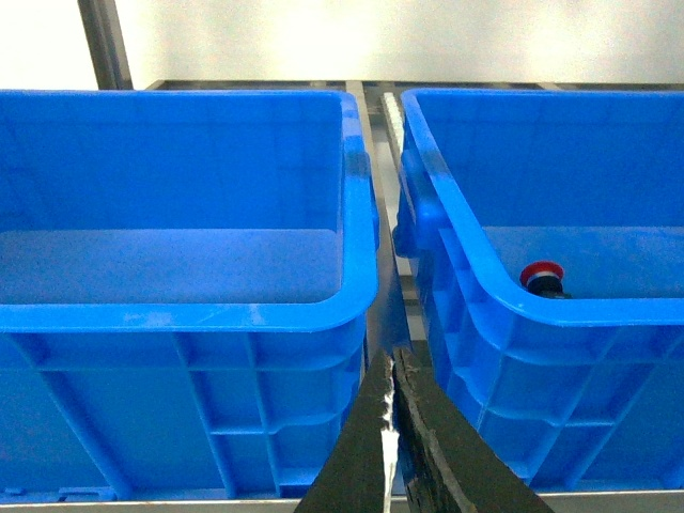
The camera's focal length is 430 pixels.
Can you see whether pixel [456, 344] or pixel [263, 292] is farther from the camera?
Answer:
Pixel [263, 292], by depth.
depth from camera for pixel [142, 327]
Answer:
Somewhere near 0.154 metres.
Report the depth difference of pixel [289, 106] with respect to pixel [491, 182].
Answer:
Looks like -0.067 metres.
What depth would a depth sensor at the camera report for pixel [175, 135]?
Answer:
About 0.418 metres from the camera.
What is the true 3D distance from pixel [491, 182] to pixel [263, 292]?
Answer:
Roughly 0.269 metres in a straight line.
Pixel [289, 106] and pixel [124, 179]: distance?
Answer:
It comes to 0.193 metres.
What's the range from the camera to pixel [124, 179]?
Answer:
I'd say 0.449 metres.
